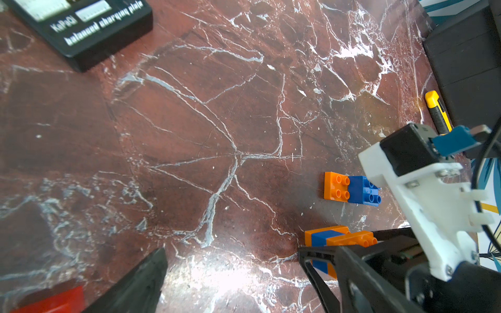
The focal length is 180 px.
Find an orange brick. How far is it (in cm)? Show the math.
Position in the image: (336, 183)
Opposite edges: (336, 200), (337, 173)
Size in the image = √((337 − 336)² + (200 − 173)²) = 27 px
Physical size ≈ 3.1 cm
Depth = focal length × physical size / size in the image = 180 × 3.1 / 27 = 20.7 cm
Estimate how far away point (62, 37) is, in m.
0.10
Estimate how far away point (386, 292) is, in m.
0.06
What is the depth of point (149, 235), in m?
0.13
